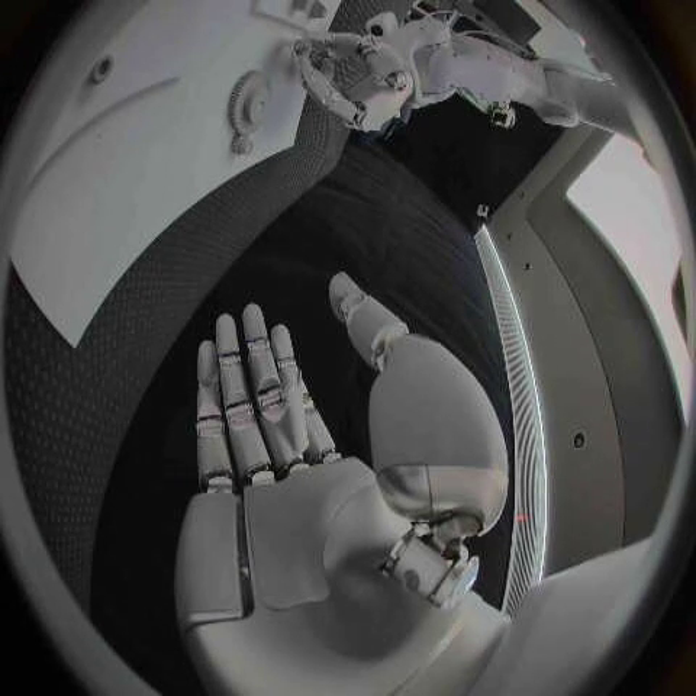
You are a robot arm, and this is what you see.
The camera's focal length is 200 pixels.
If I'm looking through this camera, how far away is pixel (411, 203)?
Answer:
The camera is 1227mm from pixel (411, 203).
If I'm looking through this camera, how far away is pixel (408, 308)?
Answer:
The camera is 893mm from pixel (408, 308).
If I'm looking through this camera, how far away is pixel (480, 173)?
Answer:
The camera is 1383mm from pixel (480, 173).
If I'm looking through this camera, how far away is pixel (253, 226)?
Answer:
The camera is 298mm from pixel (253, 226).
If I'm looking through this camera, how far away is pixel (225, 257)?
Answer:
The camera is 261mm from pixel (225, 257).
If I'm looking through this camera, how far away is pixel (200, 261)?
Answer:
The camera is 211mm from pixel (200, 261).
